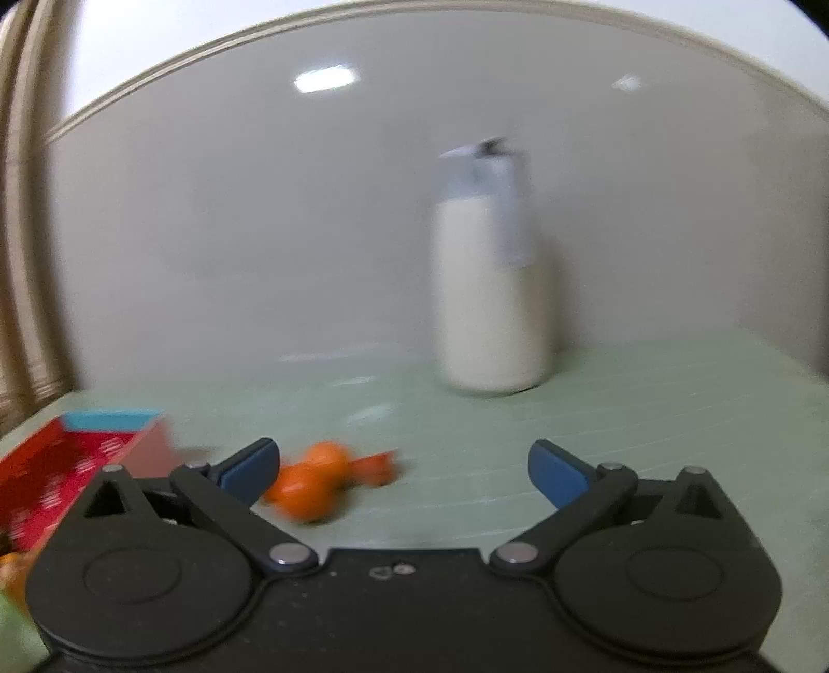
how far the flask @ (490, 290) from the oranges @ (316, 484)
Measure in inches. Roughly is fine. 10 inches
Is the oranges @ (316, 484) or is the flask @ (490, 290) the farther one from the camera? the flask
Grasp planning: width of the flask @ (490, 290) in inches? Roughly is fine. 5 inches
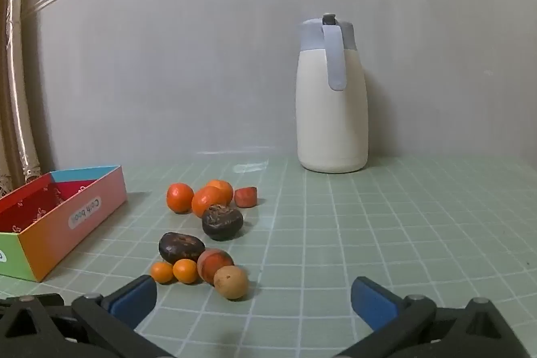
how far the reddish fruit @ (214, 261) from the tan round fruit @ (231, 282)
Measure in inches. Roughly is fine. 1 inch
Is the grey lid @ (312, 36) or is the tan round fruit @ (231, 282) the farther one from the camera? the grey lid
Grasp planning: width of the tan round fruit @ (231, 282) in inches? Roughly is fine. 1 inch
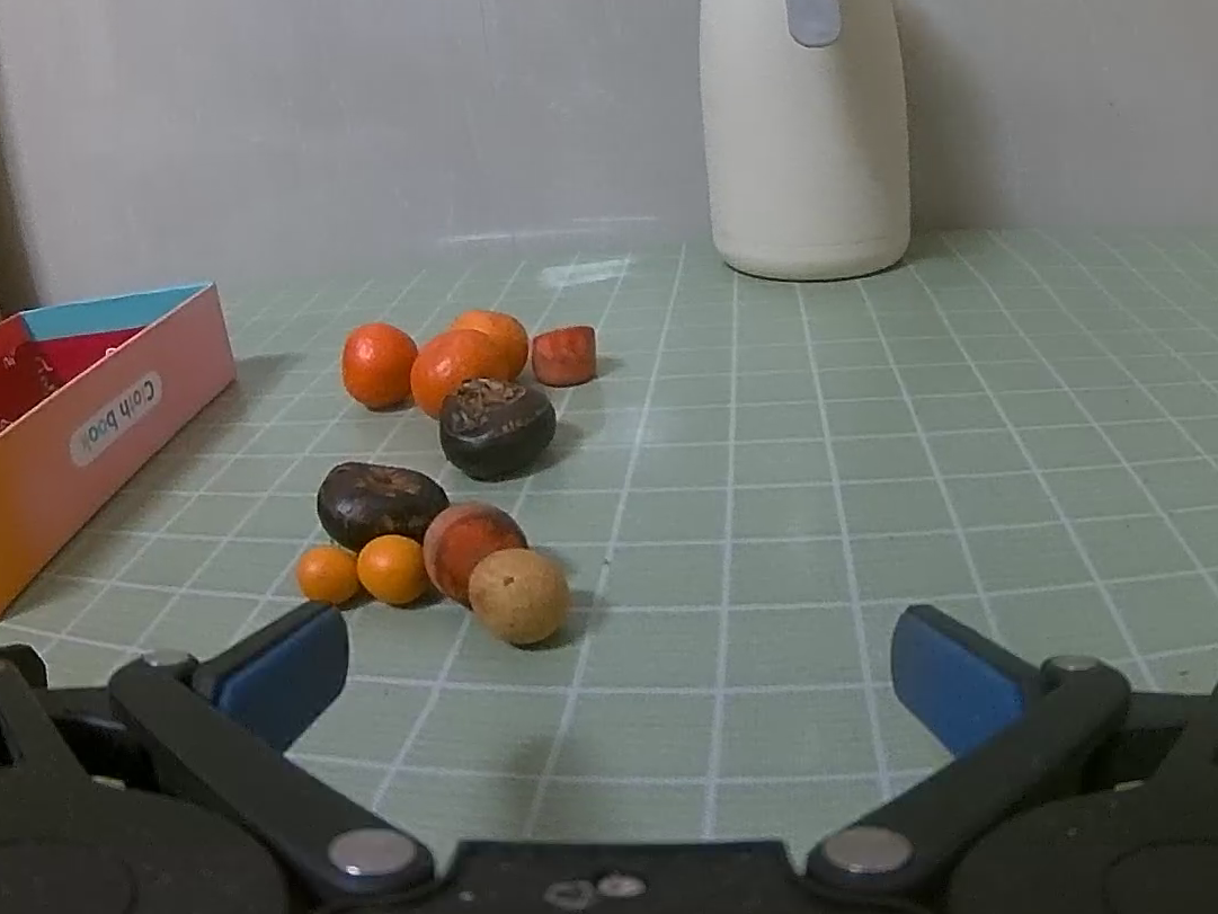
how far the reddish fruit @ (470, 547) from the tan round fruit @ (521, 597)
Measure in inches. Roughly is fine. 1 inch
